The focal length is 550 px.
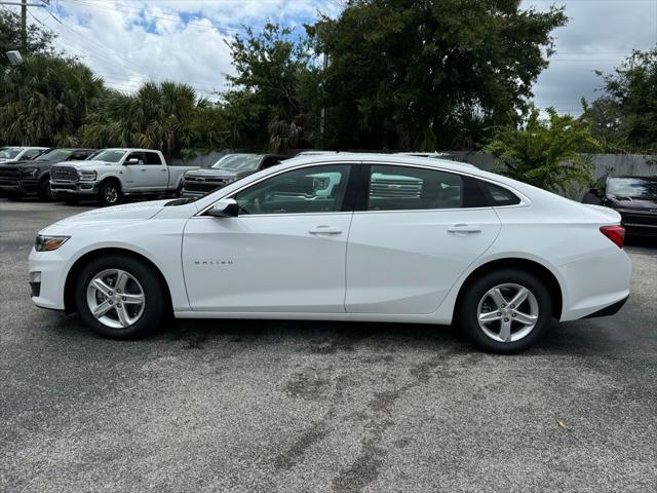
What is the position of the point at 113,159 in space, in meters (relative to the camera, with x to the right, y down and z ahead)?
(-6.69, -2.70, 17.08)

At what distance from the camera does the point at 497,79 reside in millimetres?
16234

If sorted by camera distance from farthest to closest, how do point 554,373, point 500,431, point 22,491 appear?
point 554,373, point 500,431, point 22,491

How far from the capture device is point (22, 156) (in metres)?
18.2

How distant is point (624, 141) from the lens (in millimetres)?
17438

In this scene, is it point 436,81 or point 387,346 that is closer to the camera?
point 387,346

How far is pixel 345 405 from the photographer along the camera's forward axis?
3525mm

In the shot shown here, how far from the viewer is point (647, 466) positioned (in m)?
2.89

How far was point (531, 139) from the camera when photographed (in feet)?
41.4

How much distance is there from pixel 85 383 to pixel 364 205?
7.95 ft

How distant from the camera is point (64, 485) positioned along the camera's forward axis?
2639 millimetres

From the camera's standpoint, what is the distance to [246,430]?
3.18 metres

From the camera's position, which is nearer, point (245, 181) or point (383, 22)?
point (245, 181)

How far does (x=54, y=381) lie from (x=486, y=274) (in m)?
3.27

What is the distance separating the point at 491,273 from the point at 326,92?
1518cm

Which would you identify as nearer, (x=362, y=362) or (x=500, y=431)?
(x=500, y=431)

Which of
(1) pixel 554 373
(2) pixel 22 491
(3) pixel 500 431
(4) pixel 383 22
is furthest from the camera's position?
(4) pixel 383 22

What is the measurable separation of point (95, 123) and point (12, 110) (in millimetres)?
4472

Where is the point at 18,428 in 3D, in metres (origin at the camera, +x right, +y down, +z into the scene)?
(-1.77, 1.04, 3.14)

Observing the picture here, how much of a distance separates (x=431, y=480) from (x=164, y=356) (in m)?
2.37

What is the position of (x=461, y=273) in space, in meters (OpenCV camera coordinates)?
(1.05, 0.21, 4.32)

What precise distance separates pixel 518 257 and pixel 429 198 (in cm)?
83

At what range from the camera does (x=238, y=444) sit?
3.04m
